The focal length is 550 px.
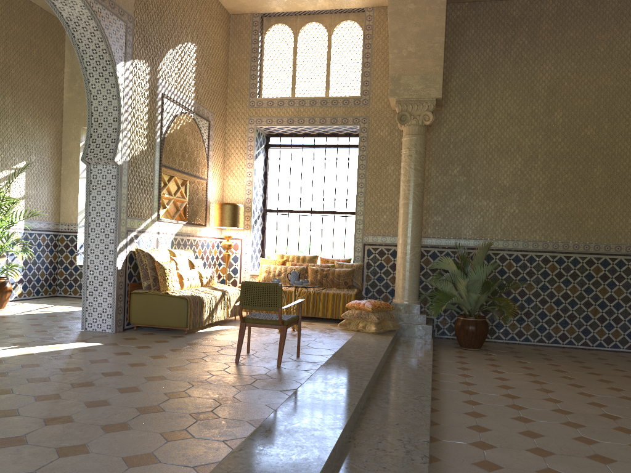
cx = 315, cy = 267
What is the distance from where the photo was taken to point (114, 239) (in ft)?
32.9

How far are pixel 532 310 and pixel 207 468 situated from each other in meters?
10.9

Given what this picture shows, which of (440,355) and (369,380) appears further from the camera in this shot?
(440,355)

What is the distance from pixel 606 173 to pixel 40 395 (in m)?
12.5

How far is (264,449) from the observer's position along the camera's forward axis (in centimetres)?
461

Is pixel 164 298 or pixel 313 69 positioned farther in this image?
pixel 313 69

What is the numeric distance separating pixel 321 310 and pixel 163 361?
565 cm

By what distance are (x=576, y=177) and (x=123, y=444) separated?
12.0m

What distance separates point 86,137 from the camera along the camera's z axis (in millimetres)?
10076

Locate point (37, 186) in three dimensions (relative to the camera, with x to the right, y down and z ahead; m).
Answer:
(-7.68, -2.22, 15.09)

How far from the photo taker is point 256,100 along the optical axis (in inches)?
577

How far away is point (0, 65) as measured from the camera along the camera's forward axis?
44.6 ft

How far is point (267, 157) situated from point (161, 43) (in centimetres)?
494

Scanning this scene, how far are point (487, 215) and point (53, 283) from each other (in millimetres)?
12239

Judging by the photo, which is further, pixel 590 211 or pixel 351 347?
pixel 590 211

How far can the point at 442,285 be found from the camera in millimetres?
12334

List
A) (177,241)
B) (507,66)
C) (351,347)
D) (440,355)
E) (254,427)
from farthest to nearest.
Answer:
(507,66), (177,241), (440,355), (351,347), (254,427)

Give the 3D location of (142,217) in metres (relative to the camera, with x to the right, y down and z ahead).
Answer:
(-3.46, -0.99, 10.91)

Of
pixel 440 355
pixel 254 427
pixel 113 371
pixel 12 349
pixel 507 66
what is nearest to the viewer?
pixel 254 427

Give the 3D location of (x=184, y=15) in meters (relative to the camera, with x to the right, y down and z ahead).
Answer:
(-2.93, -5.62, 12.20)

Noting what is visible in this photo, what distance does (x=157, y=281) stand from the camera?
34.6ft

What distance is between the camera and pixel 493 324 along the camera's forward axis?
1344 centimetres

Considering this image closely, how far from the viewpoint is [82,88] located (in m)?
15.8
